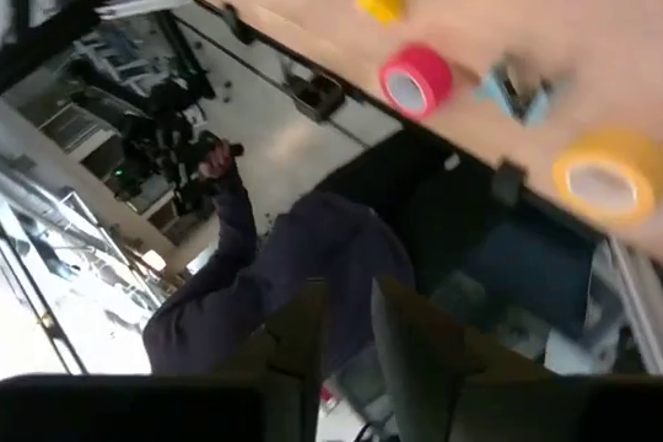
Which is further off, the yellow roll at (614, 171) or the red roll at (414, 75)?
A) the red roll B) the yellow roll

A

